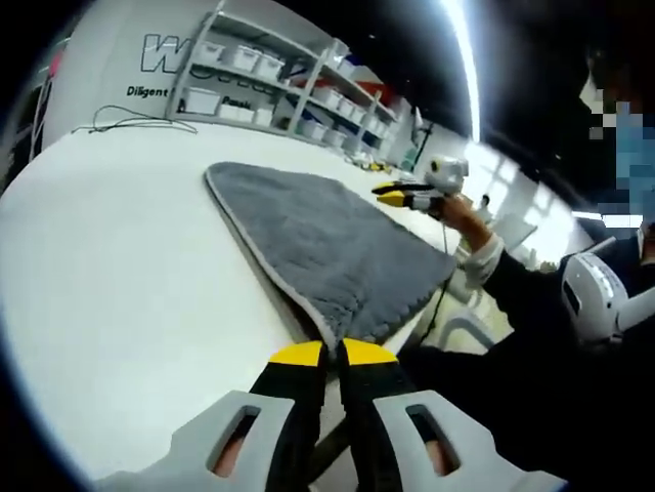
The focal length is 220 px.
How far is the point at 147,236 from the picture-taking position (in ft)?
0.47

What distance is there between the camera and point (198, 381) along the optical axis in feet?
0.27

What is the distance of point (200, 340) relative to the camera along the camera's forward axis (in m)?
0.10

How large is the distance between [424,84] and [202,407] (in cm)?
522.3

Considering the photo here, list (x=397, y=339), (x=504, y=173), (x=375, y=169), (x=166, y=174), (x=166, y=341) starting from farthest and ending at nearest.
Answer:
(x=504, y=173)
(x=375, y=169)
(x=166, y=174)
(x=397, y=339)
(x=166, y=341)

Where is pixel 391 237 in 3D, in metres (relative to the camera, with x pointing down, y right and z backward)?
(-0.014, 0.093, -0.331)

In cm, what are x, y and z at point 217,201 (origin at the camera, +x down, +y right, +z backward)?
(-5.6, -14.4, -24.4)

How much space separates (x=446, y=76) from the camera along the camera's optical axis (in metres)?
2.62

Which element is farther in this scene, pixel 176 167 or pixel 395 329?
pixel 176 167

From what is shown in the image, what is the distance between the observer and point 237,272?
16.3 centimetres

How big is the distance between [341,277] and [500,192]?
6.23 m

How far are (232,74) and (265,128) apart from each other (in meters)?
0.92

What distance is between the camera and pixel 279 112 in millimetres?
2742

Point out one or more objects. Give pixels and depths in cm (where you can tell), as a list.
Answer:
- white table [123,268]
- grey towel [328,241]: 23.3 cm

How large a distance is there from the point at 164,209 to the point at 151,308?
132mm

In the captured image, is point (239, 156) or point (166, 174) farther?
point (239, 156)

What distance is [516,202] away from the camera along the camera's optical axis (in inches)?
161.35

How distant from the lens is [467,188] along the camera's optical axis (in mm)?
4830
